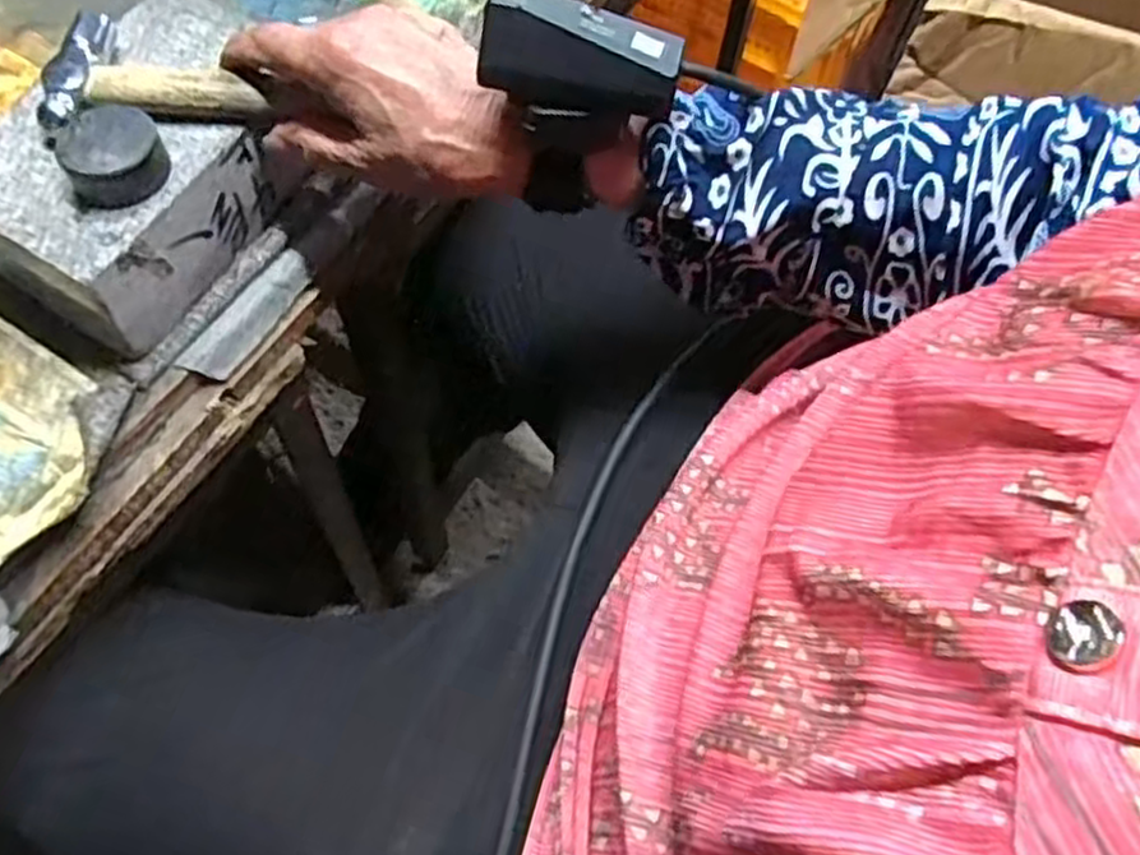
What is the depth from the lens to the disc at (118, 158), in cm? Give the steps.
Edges: (55, 158), (169, 158)
Physical size across the view ≈ 4.6 cm
Apparent size = 169 − 55 = 114 px
Focal length ≈ 920 px
Depth = focal length × physical size / apparent size = 920 × 4.6 / 114 = 37.1 cm
